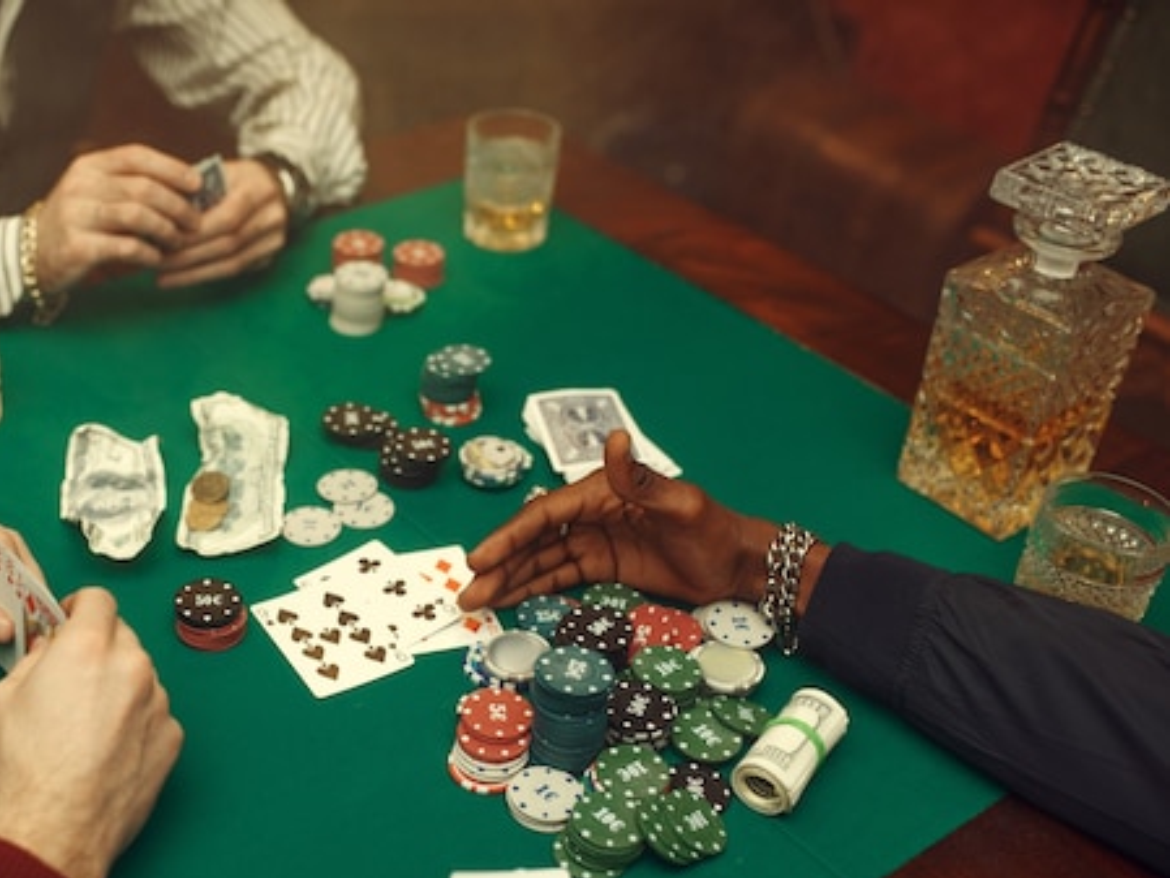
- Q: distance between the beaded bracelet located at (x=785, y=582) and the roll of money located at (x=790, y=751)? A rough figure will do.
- About 13 centimeters.
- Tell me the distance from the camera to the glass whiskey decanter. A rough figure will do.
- About 114 centimeters.
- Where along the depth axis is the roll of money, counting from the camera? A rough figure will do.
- About 101 centimeters.
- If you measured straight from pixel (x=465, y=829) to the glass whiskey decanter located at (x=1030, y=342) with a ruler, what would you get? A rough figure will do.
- About 43 centimeters.
